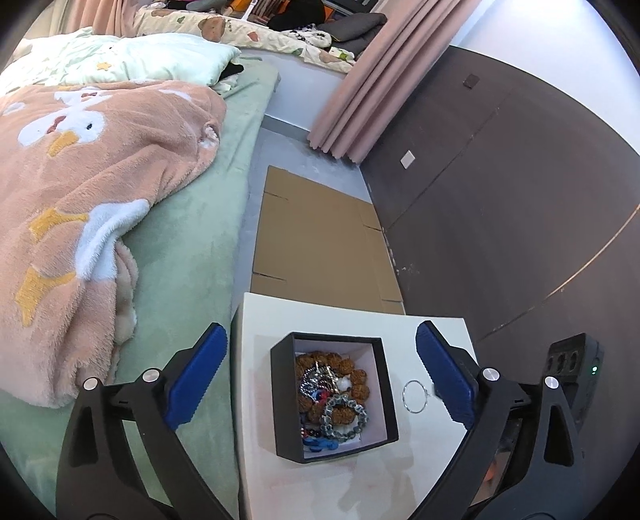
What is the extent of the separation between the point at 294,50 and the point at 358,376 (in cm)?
161.5

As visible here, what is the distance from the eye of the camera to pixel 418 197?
117.0 centimetres

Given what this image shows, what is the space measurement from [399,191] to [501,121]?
70.5 cm

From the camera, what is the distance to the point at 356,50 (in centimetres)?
118.7

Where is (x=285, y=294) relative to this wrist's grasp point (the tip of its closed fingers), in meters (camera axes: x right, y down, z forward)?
(-0.123, 0.096, 0.717)

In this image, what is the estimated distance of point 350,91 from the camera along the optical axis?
3.915 feet

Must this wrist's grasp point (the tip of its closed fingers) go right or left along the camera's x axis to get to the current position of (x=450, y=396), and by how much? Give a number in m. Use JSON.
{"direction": "right", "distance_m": 0.048}

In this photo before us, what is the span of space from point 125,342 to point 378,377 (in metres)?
0.261

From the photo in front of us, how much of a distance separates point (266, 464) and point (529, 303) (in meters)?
0.828

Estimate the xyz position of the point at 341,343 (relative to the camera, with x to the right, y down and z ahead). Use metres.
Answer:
(0.022, 0.088, 0.241)

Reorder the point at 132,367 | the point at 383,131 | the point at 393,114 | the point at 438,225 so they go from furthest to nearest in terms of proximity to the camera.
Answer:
the point at 383,131
the point at 393,114
the point at 438,225
the point at 132,367

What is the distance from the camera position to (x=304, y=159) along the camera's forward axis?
4.848ft

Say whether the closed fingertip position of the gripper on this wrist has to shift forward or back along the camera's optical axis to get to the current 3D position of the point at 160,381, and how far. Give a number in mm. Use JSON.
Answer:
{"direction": "back", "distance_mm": 69}

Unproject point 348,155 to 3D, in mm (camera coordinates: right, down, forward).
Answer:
(200, -722, 1653)

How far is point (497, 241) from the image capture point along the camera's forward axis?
733 millimetres

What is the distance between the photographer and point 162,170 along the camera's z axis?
0.274m

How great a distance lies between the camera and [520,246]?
2.100ft

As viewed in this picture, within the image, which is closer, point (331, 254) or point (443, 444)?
point (443, 444)

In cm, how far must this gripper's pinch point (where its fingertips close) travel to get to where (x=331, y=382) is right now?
13.5

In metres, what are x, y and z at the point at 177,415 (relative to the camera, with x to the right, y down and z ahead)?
(-0.046, 0.051, 0.057)

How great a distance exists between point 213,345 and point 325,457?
14.7 cm

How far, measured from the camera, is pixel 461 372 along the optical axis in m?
0.069

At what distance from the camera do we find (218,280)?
271mm

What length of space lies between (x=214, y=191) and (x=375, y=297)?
33.45 inches

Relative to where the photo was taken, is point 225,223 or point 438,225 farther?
point 438,225

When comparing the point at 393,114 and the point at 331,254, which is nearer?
the point at 331,254

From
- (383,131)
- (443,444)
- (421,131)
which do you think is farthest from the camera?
(383,131)
